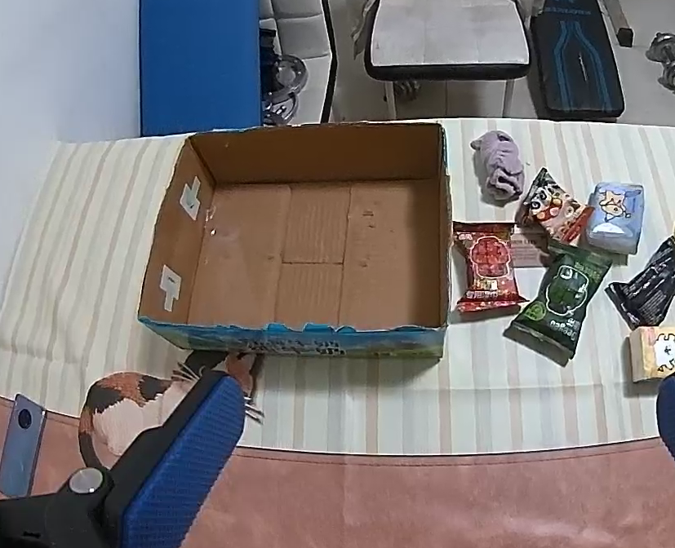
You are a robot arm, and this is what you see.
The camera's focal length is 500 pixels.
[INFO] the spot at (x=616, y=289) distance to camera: 54 cm
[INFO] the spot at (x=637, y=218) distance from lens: 54 cm
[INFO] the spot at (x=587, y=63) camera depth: 143 cm
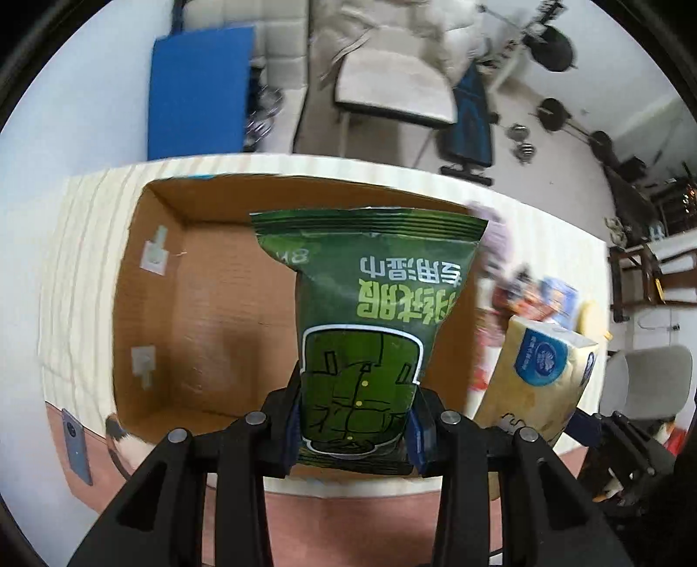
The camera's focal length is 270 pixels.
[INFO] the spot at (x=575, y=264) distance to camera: 37 cm
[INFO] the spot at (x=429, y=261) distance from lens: 9 cm
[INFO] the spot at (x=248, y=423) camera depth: 8 cm
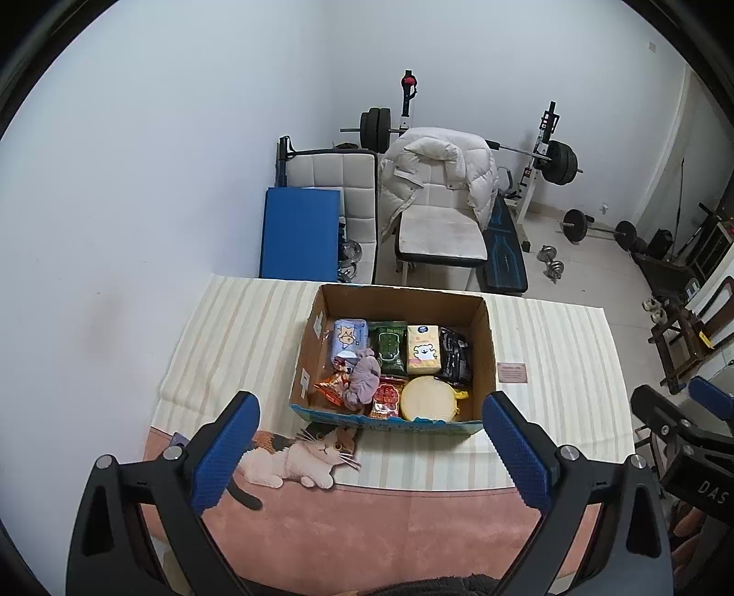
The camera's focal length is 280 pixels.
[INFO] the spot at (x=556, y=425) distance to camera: 47 cm
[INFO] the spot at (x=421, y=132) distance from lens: 112 cm
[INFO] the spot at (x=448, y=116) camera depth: 159 cm
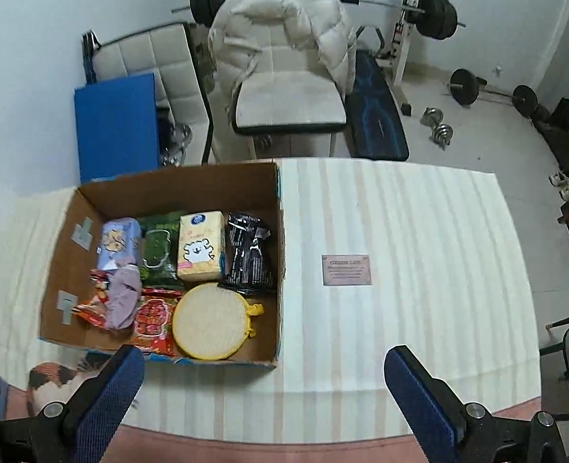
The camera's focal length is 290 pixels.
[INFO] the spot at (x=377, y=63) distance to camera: 159 cm
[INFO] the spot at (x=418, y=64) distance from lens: 184 cm
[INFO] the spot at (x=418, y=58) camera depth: 179 cm
